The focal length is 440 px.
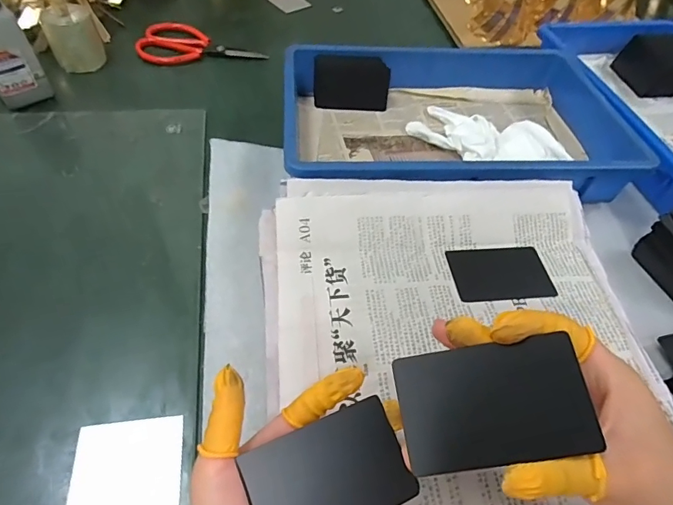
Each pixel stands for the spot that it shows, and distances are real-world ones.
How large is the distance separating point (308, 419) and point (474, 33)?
2.205 feet

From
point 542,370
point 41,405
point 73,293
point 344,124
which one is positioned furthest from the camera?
point 344,124

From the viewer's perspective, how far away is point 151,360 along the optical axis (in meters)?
0.357

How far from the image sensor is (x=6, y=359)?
0.333m

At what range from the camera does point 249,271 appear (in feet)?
1.334

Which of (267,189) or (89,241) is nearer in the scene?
(89,241)

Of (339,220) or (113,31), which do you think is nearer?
(339,220)

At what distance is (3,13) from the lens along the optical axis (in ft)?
1.494

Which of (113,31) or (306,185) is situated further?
(113,31)

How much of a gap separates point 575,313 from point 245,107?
43.3 centimetres

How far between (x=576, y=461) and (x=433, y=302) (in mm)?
172

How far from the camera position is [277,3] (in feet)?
2.361

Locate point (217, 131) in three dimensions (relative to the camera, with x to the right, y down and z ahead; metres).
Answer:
(-0.143, -0.145, 0.525)

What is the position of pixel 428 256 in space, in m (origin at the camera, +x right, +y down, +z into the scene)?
(0.081, 0.003, 0.385)

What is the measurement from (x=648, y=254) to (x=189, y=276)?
0.448 meters

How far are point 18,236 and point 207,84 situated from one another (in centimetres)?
30.1

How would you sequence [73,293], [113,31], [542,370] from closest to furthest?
[542,370] < [73,293] < [113,31]

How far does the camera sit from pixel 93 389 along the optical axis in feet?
1.126

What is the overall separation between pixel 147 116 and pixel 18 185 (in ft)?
0.519

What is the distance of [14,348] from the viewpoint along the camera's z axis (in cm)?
33.9

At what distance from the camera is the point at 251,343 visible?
371mm

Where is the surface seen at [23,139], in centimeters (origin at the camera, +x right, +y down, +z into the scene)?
(-34.4, -12.4, 48.3)

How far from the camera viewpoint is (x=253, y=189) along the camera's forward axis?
45.1cm
